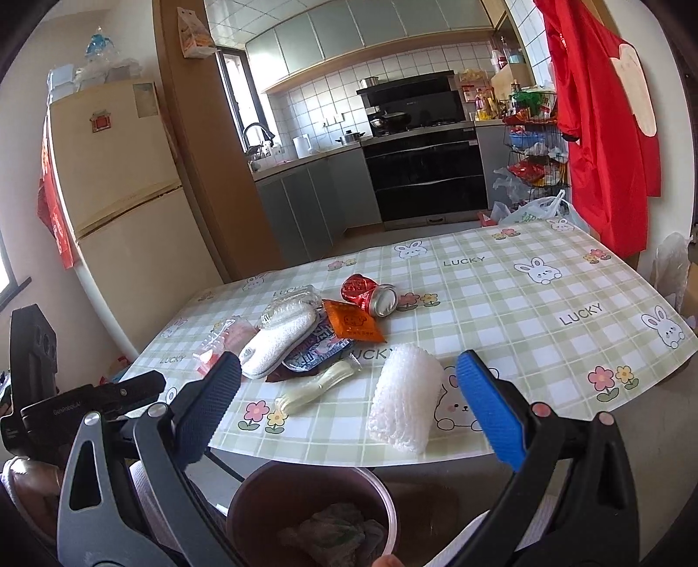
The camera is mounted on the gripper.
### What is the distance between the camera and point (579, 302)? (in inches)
approx. 12.5 inches

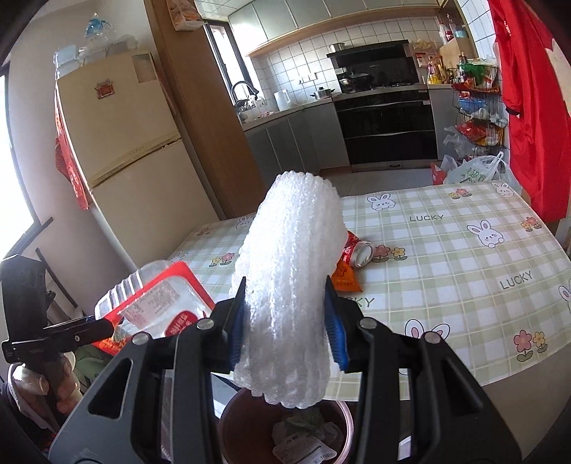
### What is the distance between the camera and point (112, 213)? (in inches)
approx. 24.2 inches

